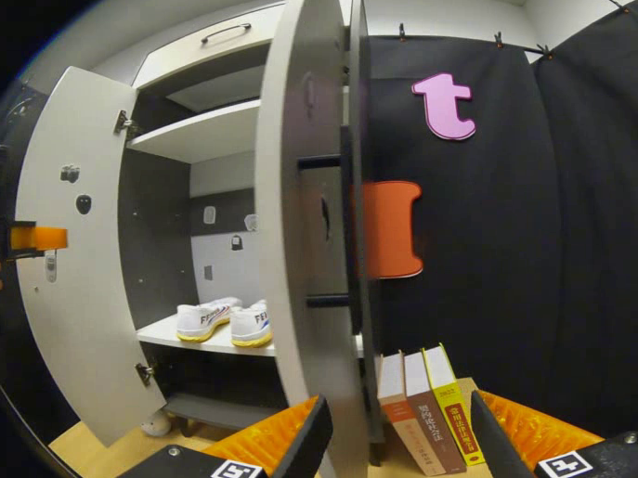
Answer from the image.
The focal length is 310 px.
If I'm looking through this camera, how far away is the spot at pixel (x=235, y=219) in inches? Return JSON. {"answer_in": 29.8}
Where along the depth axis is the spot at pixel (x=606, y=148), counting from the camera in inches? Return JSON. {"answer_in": 19.8}
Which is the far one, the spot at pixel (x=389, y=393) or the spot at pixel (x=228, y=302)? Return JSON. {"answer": "spot at pixel (x=228, y=302)"}
